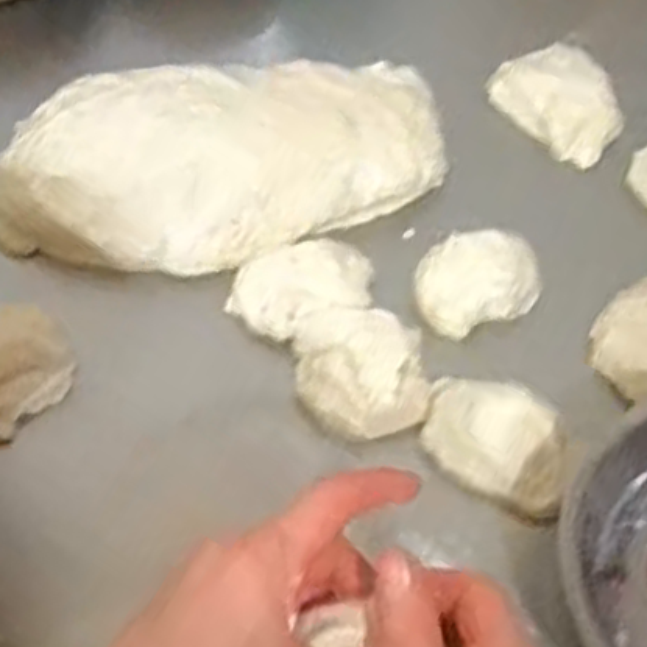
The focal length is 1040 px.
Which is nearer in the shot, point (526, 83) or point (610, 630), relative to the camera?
point (610, 630)

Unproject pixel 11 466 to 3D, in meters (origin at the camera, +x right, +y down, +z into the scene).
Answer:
(-0.194, 0.089, 0.642)

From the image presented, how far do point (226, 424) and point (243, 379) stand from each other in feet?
0.100

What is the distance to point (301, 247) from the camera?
672 millimetres

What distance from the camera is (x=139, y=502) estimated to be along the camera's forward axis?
0.637 metres

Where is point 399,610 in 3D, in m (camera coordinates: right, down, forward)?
(0.028, 0.105, 0.387)

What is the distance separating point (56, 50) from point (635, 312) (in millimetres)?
537

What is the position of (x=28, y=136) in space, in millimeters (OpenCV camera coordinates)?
(-206, -131, 711)

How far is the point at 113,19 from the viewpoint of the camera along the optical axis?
0.890 meters

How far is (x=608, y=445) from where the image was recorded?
562mm

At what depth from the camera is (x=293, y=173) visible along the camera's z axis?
0.681m

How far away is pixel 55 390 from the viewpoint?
2.083ft

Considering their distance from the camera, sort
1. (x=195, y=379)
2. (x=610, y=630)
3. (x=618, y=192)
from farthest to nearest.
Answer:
1. (x=618, y=192)
2. (x=195, y=379)
3. (x=610, y=630)

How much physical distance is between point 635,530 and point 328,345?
0.205 metres

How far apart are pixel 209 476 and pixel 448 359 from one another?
0.166 meters

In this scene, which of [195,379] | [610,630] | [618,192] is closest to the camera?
[610,630]

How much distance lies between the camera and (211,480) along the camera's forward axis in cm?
64.0

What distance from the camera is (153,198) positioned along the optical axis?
670 millimetres

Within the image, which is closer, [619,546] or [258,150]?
[619,546]

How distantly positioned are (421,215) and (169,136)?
0.184m

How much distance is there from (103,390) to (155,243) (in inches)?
3.94

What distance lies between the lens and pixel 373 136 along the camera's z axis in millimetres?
711
